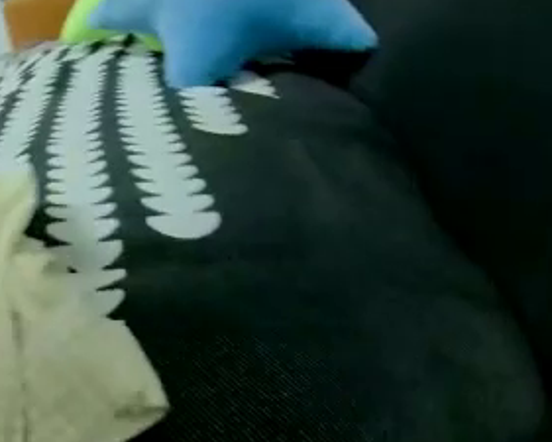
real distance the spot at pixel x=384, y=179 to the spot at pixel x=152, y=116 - 20 cm.
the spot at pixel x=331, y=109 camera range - 32 cm.
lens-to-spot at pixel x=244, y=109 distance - 30 cm.
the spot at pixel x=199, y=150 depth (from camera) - 24 cm.
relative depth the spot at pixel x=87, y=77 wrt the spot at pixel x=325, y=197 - 10 cm.
